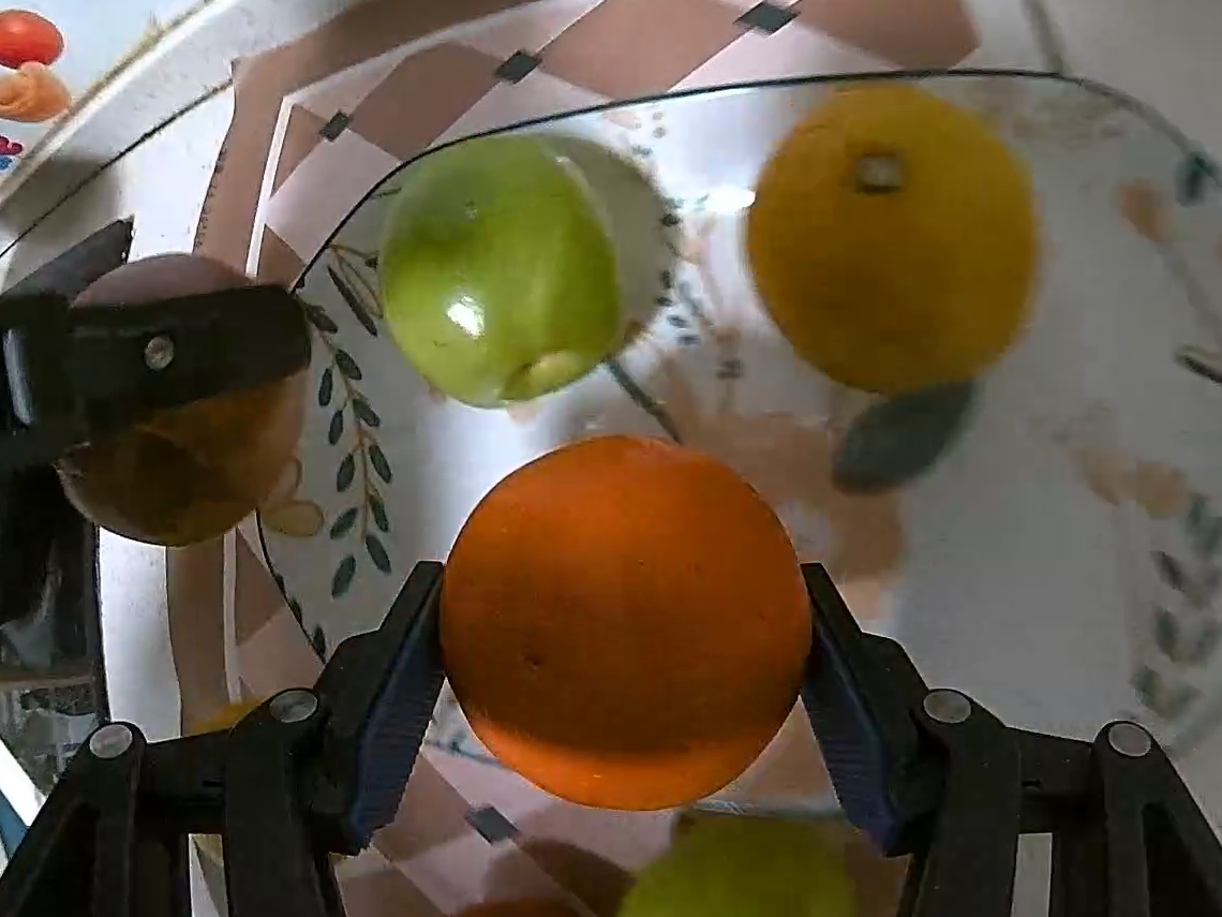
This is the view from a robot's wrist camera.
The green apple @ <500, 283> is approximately 4.9 centimetres in width.
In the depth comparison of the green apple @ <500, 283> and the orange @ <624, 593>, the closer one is the orange.
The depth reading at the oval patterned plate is 11.4 centimetres.
